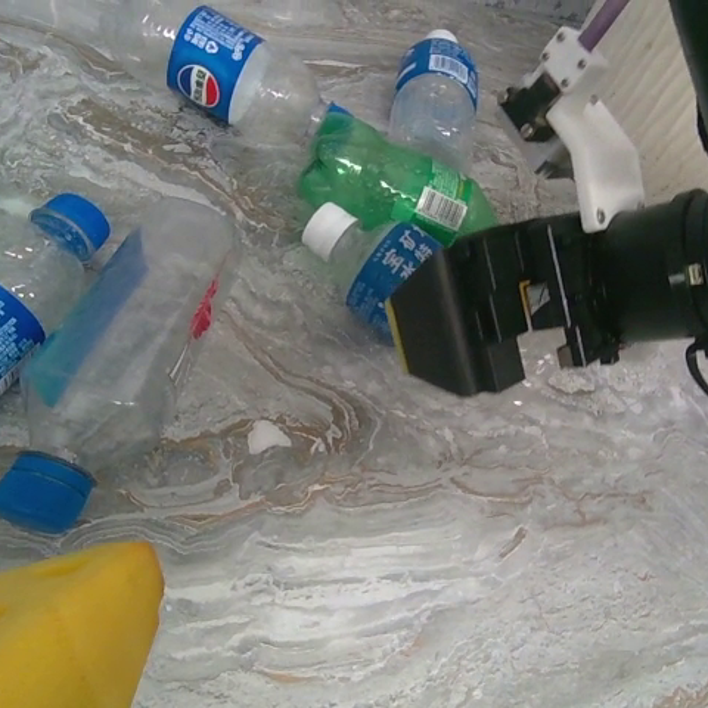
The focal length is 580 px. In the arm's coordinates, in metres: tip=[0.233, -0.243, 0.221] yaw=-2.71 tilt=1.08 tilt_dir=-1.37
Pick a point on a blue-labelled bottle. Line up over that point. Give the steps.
Blue-labelled bottle: pixel (368, 261)
Where the gripper would land: (259, 673)
Gap right in the image ≈ 0.015 m
Gap up in the image ≈ 0.192 m
Image right, in the arm's axes = (cos(yaw), sin(yaw)) = (cos(-2.71), sin(-2.71)) = (-0.908, -0.418)
Image up, in the arm's axes = (-sin(yaw), cos(yaw)) = (0.418, -0.908)
Move = gap right × image right + gap up × image up = 0.015 × (-0.908, -0.418) + 0.192 × (0.418, -0.908) = (0.067, -0.181) m
New position = tip + move = (0.233, -0.243) + (0.067, -0.181) = (0.300, -0.424) m
Distance to move = √(0.067² + (-0.181)²) = 0.193 m
Lined up before the move (within 0.02 m)? 0.193 ≥ 0.02, so no
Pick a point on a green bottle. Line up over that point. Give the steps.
Green bottle: pixel (378, 180)
Where the gripper would land: (259, 673)
Gap right in the image ≈ 0.016 m
Gap up in the image ≈ 0.258 m
Image right, in the arm's axes = (cos(yaw), sin(yaw)) = (cos(-2.71), sin(-2.71)) = (-0.908, -0.418)
Image up, in the arm's axes = (-sin(yaw), cos(yaw)) = (0.418, -0.908)
Move = gap right × image right + gap up × image up = 0.016 × (-0.908, -0.418) + 0.258 × (0.418, -0.908) = (0.093, -0.241) m
New position = tip + move = (0.233, -0.243) + (0.093, -0.241) = (0.326, -0.484) m
Distance to move = √(0.093² + (-0.241)²) = 0.258 m
Lined up before the move (within 0.02 m)? 0.258 ≥ 0.02, so no
